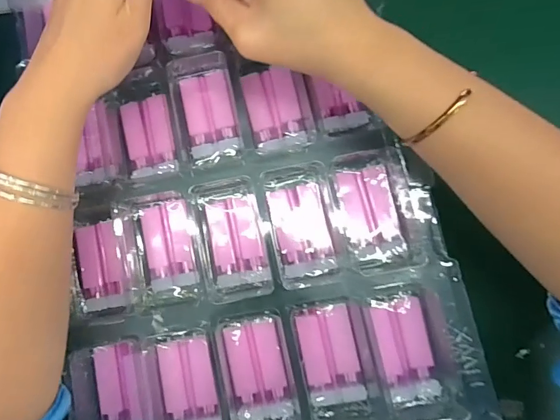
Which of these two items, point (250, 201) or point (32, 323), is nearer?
point (32, 323)

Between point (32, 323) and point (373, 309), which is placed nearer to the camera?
point (32, 323)

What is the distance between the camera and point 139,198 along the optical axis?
309mm

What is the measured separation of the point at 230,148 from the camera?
1.032 ft

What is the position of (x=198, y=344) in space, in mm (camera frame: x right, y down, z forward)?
(-64, 103, 308)

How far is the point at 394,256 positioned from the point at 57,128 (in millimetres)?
252

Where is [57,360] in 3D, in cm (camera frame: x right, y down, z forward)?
(-14.2, 9.7, 24.1)

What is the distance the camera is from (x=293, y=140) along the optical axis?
320 mm

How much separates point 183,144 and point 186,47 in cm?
8.5

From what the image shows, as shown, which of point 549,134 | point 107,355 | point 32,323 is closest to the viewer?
point 32,323

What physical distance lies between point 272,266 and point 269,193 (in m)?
0.056

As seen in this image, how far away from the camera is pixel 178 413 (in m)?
0.300

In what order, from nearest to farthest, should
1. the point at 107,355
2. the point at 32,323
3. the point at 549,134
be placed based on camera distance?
the point at 32,323
the point at 549,134
the point at 107,355

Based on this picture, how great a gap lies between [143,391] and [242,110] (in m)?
0.230

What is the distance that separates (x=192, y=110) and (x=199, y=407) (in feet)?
0.755

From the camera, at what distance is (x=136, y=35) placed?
229 millimetres

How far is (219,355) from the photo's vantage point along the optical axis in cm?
30.5

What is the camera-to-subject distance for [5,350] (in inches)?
8.26

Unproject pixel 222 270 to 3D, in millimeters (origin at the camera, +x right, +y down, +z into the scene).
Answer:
(-46, 47, 313)

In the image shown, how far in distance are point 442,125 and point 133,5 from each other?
0.196 m

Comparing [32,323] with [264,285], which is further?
[264,285]

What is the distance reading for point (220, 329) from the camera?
1.010 ft

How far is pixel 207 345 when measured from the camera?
1.011 ft
